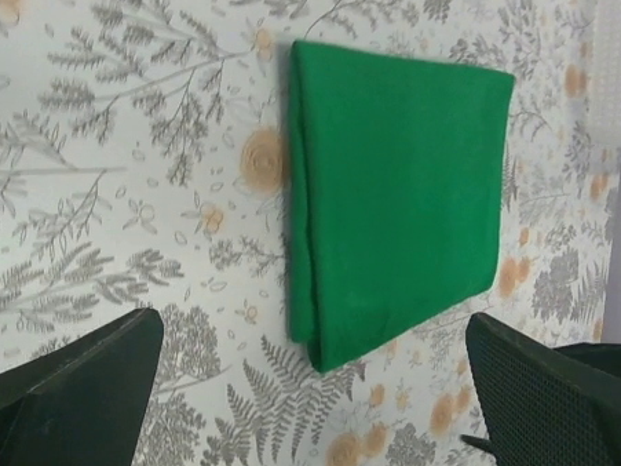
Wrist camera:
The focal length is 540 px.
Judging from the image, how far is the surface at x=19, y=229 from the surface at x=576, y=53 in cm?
Straight line: 66.2 cm.
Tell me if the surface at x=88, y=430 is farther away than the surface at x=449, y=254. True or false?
False.
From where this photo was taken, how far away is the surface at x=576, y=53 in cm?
The surface at x=576, y=53 sits about 66.6 cm away.
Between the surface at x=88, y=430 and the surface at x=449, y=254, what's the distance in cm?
Approximately 38.3 cm.
